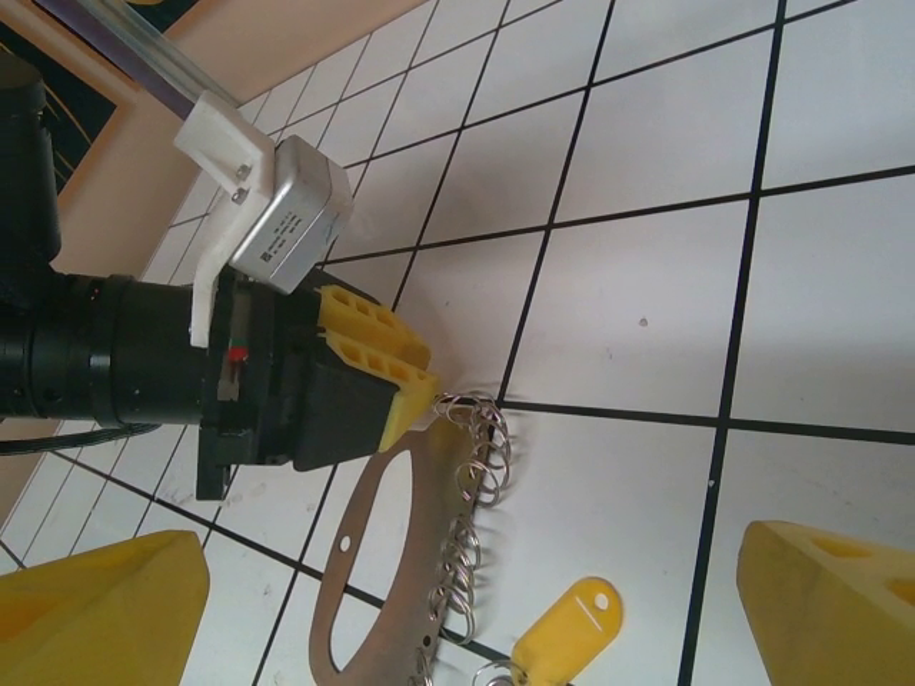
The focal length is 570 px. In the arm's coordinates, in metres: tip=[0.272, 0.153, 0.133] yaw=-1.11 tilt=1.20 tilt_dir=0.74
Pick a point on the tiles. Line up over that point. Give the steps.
Tiles: at (644, 315)
Going straight down, the gripper lands at: (701, 651)
Offset right in the picture ≈ 0.010 m, ignoring height (the point only appears left of the landing spot because of the viewpoint)
Offset up in the picture ≈ 0.126 m
Picture right, in the arm's axes = (cos(yaw), sin(yaw)) = (cos(-1.11), sin(-1.11)) = (0.445, -0.896)
Picture up, in the arm's axes = (-sin(yaw), cos(yaw)) = (0.896, 0.445)
Move = offset right · picture right + offset up · picture up = 0.010 · (0.445, -0.896) + 0.126 · (0.896, 0.445) = (0.117, 0.047) m
Target = tip + move = (0.272, 0.153) + (0.117, 0.047) = (0.389, 0.200) m
Length of the move = √(0.117² + 0.047²) = 0.126 m
Lined up before the move (within 0.02 m)? 0.126 ≥ 0.02, so no
